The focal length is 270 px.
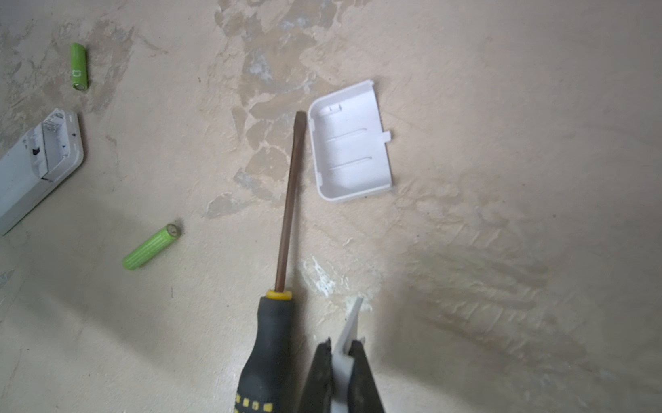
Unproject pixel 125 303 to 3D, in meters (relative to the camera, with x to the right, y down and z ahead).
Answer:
(-0.143, 0.063, 0.194)

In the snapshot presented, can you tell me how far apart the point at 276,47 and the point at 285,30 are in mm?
12

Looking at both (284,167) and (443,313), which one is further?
(284,167)

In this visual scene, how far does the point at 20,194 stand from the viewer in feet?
0.775

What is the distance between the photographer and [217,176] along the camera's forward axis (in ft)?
0.600

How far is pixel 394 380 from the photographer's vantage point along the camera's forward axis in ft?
0.412

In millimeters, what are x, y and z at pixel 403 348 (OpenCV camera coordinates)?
(34, 62, 126)

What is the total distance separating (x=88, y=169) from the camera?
23.4 centimetres

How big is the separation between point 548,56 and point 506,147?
44mm

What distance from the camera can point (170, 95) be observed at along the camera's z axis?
0.212 meters

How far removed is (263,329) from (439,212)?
3.94 inches

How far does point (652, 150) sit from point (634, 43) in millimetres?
45

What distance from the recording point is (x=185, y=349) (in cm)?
17.0

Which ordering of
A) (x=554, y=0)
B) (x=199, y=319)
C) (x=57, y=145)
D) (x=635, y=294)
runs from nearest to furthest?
(x=635, y=294) < (x=554, y=0) < (x=199, y=319) < (x=57, y=145)

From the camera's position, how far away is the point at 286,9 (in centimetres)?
18.5

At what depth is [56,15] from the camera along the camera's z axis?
0.298 metres

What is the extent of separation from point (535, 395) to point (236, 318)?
0.483ft

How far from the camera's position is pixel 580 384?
0.103 meters

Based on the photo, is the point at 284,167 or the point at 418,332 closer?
the point at 418,332

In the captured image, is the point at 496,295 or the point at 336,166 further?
the point at 336,166

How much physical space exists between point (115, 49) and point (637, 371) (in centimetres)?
38.8

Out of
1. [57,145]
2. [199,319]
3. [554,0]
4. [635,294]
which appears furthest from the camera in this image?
[57,145]

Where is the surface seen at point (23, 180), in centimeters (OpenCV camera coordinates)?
(-25.7, -2.0, 23.5)
